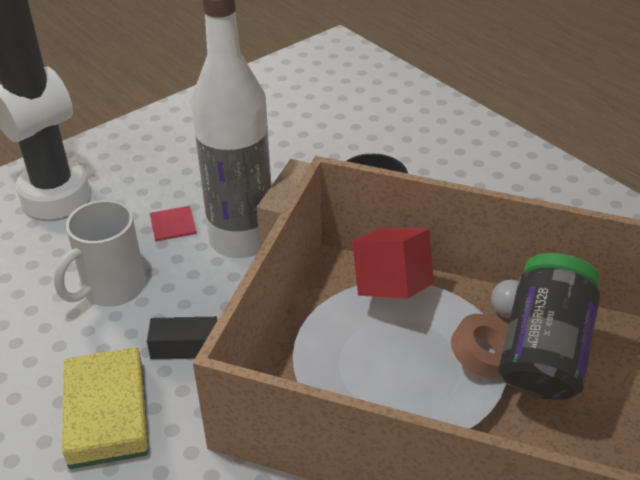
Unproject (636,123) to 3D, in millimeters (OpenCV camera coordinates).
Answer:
(1019, -375, 2826)

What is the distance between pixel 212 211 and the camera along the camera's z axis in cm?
95.3

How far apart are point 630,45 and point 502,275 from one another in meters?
2.556

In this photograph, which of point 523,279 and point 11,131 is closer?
point 523,279

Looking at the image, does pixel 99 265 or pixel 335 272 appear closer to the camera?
pixel 99 265

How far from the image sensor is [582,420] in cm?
81.2

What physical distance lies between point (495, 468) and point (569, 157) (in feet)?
1.830

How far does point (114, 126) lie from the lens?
1183mm

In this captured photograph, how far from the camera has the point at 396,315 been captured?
2.972ft

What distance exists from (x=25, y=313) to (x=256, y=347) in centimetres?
26.4

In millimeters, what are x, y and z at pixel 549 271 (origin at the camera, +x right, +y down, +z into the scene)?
(206, 28, 790)

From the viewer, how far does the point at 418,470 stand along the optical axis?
708 mm

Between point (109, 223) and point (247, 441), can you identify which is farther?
point (109, 223)

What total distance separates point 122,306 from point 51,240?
146 millimetres

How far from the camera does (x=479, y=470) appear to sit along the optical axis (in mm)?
681

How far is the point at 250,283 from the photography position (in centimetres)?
78.6

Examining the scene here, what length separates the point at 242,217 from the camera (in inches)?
37.28
